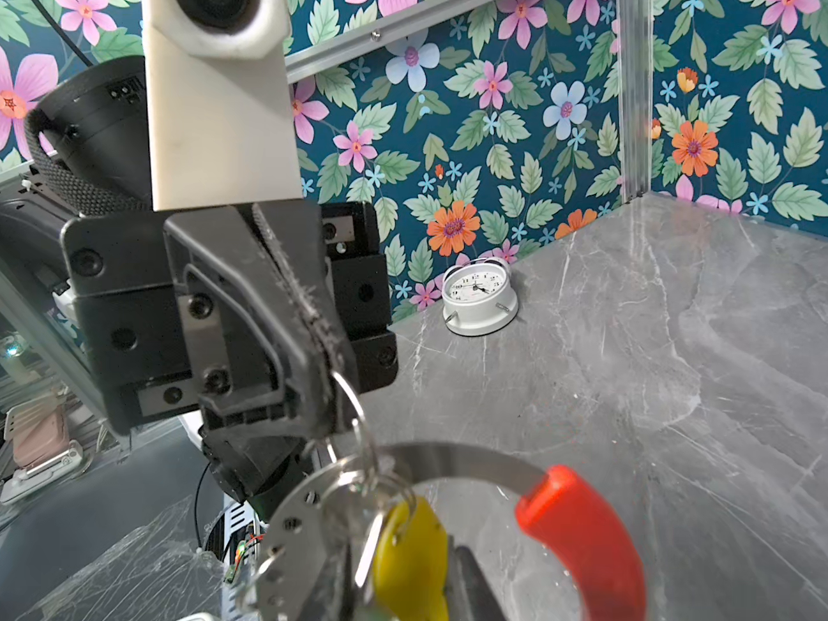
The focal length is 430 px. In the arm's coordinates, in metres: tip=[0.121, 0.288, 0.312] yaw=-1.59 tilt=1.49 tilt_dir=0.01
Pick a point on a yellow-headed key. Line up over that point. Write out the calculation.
Yellow-headed key: at (410, 583)
Spot straight below the gripper: (392, 567)
Error right in the image ≈ 0.005 m
Error up in the image ≈ -0.005 m
Image right, in the arm's axes = (cos(yaw), sin(yaw)) = (cos(-1.59), sin(-1.59)) = (-0.019, -1.000)
Image up, in the arm's axes = (-sin(yaw), cos(yaw)) = (1.000, -0.019)
Move = error right * image right + error up * image up = 0.005 * (-0.019, -1.000) + (-0.005) * (1.000, -0.019) = (-0.005, -0.005) m
Target = tip + move = (0.121, 0.288) + (-0.005, -0.005) = (0.116, 0.283) m
Length of the move = sqrt((-0.005)^2 + (-0.005)^2) = 0.007 m
Lined up before moving (within 0.02 m)? 0.007 < 0.02, so yes
